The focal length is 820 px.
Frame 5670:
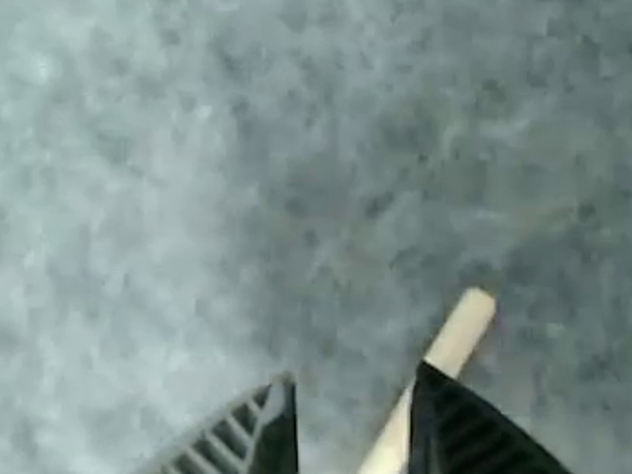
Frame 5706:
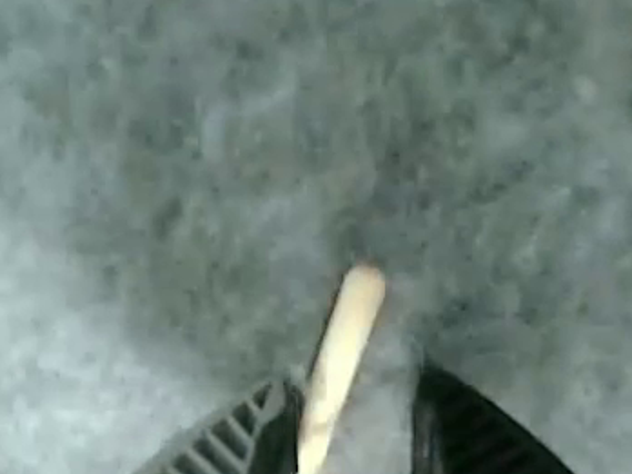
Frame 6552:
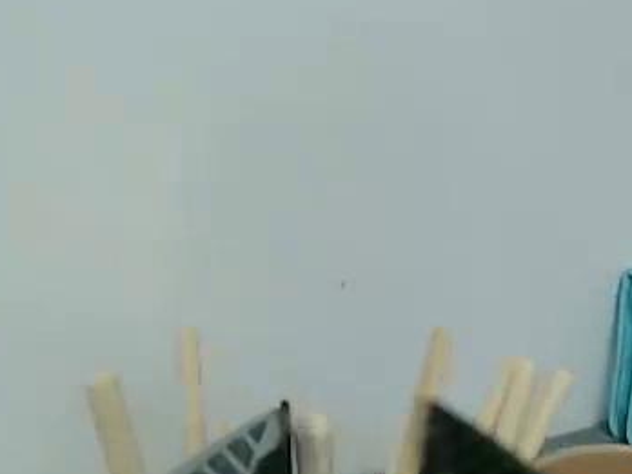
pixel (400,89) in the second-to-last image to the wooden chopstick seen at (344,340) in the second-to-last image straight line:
1.4 inches.
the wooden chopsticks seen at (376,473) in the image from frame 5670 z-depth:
5.1 inches.
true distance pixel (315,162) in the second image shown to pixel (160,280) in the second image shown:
1.1 inches.
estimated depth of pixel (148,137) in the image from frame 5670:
5.1 inches.
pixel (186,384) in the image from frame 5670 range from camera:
5.3 inches.
